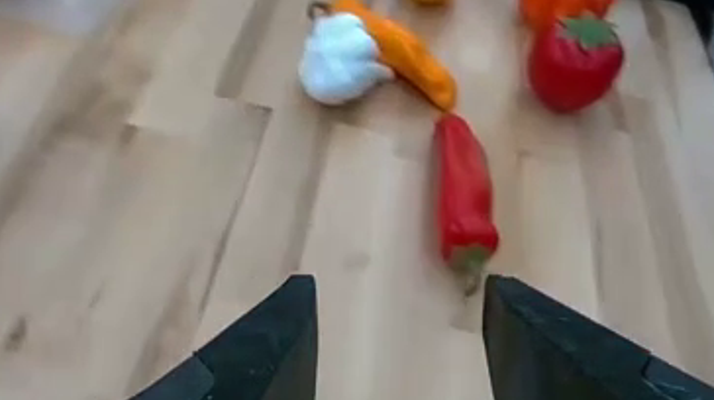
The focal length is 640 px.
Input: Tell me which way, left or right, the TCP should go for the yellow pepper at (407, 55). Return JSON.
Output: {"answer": "right"}
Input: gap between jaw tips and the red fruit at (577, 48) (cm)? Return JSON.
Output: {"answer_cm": 39.3}
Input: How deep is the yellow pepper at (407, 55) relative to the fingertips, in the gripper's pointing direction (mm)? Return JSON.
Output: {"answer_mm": 370}
